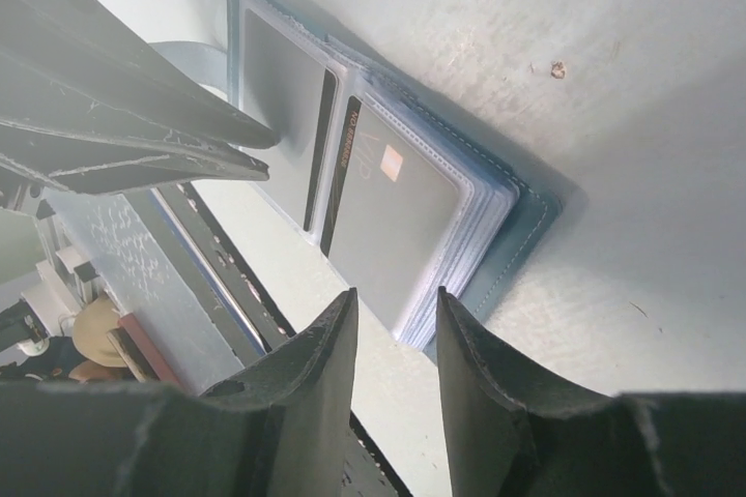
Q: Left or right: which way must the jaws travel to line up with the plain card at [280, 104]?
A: Left
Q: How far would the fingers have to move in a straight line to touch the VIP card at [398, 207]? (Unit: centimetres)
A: 3.4 centimeters
